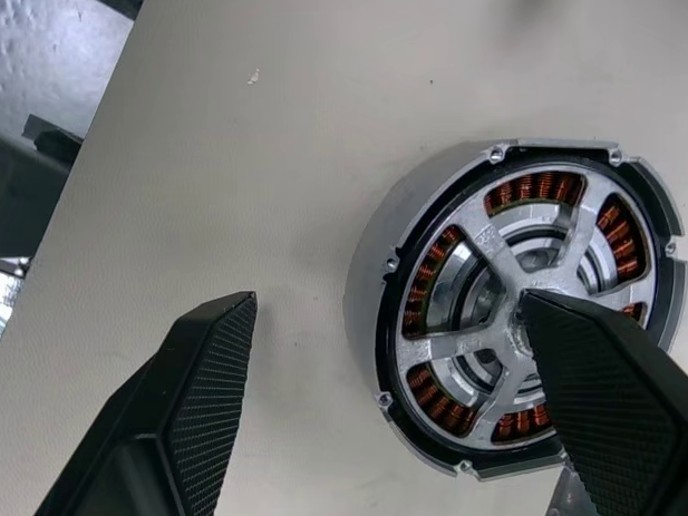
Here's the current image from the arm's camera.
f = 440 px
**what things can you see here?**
a motor, gripper fingers, a pale surface

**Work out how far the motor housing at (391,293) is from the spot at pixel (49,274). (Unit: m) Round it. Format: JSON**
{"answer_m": 0.08}

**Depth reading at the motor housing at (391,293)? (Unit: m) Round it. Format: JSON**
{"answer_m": 0.11}

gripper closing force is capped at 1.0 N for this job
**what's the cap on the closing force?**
the closing force is capped at 1.0 N.

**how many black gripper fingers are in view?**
two

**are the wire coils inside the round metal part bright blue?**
no, they're copper-orange

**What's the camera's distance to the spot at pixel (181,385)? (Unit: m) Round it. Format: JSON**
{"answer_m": 0.06}

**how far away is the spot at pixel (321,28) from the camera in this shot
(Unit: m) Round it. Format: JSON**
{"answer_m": 0.11}

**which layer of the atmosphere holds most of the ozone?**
the stratosphere

